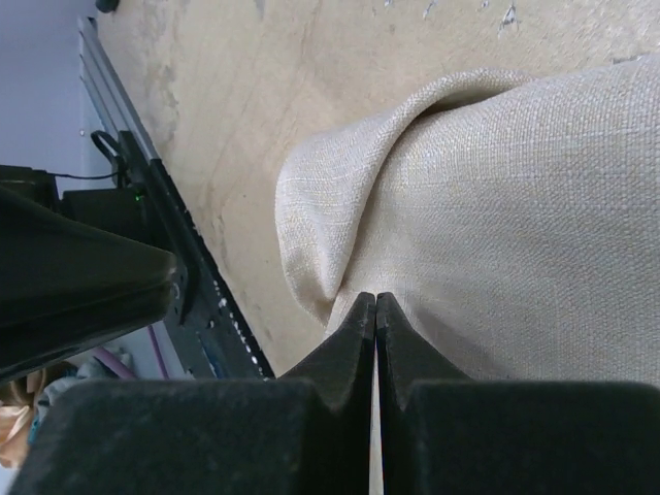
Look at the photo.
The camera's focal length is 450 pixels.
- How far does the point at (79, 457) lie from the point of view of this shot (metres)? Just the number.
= 0.033
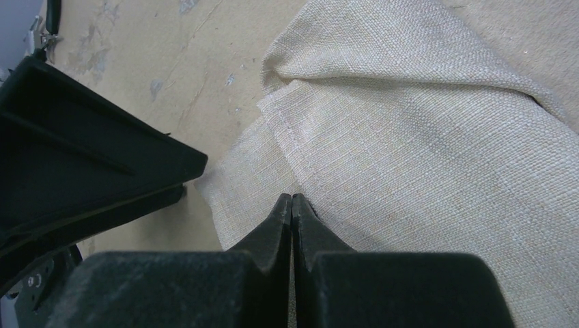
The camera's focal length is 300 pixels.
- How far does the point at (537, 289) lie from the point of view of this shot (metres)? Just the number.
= 0.098
